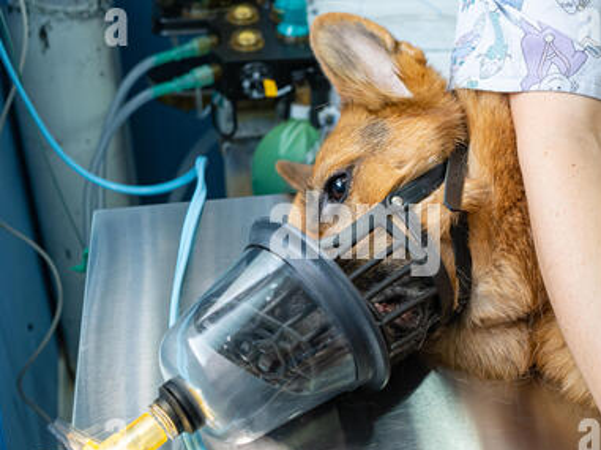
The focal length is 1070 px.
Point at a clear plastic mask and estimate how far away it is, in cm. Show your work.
Position in the image: (259, 349)
Opposite edges: (161, 348), (352, 351)
Size in the image = √((352 − 161)² + (351 − 348)²) = 191 px
True size ≈ 12.8 cm
Depth = focal length × true size ÷ size in the image = 1070 × 12.8 ÷ 191 = 71.7 cm
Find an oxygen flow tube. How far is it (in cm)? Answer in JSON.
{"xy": [144, 433], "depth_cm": 70.5}
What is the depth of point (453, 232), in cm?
77.2
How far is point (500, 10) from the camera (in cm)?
73.6
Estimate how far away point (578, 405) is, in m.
0.770
